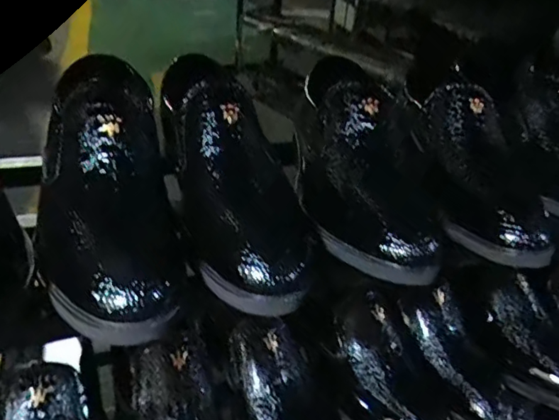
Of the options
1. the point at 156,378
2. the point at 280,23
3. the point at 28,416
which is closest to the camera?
the point at 28,416

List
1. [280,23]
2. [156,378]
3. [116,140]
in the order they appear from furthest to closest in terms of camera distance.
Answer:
[280,23], [156,378], [116,140]

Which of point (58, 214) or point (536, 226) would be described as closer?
point (58, 214)

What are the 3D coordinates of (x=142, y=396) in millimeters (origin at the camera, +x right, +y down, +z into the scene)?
(-123, 168, 482)

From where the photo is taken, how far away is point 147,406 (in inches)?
18.83

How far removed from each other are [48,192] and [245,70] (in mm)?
2503

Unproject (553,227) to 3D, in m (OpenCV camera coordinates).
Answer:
(0.260, 0.016, 0.506)

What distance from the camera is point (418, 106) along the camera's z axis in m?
0.501

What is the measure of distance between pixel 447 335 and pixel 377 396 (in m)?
0.123

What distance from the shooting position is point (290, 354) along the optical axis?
1.849ft

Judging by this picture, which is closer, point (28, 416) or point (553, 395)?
point (28, 416)

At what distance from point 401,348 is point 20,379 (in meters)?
0.367

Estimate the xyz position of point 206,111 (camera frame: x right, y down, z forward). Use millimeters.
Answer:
(-53, -72, 390)

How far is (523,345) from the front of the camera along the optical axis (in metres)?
0.620

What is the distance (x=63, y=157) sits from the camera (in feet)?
1.179

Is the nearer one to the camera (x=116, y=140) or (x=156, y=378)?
(x=116, y=140)

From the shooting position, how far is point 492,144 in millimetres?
479

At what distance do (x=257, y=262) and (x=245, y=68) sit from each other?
2.557m

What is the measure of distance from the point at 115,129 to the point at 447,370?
1.372ft

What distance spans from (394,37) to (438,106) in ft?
7.774

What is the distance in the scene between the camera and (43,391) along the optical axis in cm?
44.4

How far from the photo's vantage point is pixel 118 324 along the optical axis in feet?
0.933

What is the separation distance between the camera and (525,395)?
0.600 m
